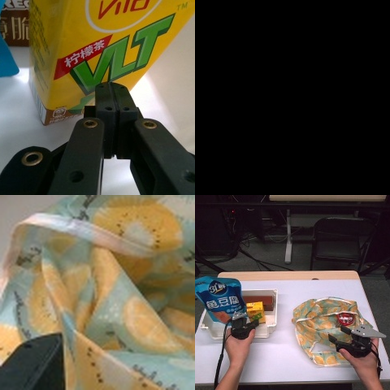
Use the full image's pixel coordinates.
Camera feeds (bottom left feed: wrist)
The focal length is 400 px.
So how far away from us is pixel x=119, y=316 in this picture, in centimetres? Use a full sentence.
The camera is separated from pixel x=119, y=316 by 17.5 centimetres.

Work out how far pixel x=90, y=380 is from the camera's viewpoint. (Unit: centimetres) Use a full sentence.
Pixel x=90, y=380 sits 13.5 centimetres from the camera.

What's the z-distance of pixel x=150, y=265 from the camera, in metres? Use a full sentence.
From the lens, pixel x=150, y=265 is about 0.216 metres away.

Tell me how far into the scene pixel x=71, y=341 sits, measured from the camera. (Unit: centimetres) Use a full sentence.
The distance between the lens and pixel x=71, y=341 is 14.8 centimetres.

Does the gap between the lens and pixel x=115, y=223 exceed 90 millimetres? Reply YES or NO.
YES

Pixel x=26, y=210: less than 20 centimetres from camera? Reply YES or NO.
NO

